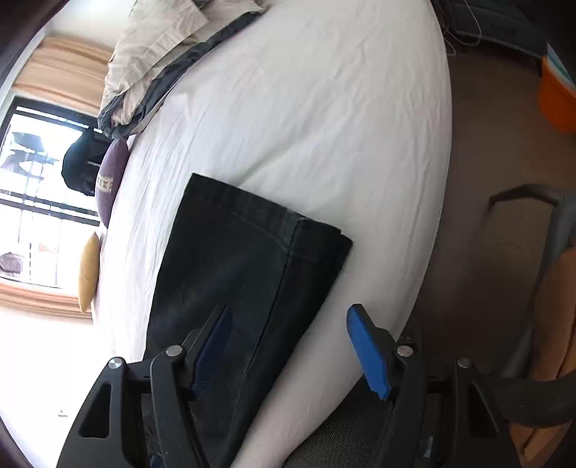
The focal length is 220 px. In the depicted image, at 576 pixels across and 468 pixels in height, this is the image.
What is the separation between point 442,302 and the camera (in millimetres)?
98

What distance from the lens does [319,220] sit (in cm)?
14.4

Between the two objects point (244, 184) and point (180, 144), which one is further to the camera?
point (180, 144)

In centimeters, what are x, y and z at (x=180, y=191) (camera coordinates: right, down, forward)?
(-14.8, -7.9, 27.6)

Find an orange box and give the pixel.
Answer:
(557, 97)

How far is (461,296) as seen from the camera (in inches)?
3.61

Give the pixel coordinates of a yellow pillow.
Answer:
(88, 270)

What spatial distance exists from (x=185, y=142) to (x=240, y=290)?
28.5 cm

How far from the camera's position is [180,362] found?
2.71 inches

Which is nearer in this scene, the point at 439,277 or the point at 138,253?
the point at 439,277

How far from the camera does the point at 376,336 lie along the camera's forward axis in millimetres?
85

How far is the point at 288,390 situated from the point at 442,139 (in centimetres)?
20.2

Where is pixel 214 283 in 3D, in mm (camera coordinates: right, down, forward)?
(-65, 31, 186)

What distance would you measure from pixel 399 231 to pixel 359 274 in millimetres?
34

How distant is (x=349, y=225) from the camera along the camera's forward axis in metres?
0.133

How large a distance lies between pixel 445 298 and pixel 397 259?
1.45 inches

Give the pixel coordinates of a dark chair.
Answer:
(561, 223)

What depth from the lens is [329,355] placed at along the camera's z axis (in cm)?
12.6

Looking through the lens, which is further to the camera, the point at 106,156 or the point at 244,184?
the point at 106,156

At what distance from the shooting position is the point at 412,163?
0.114 m
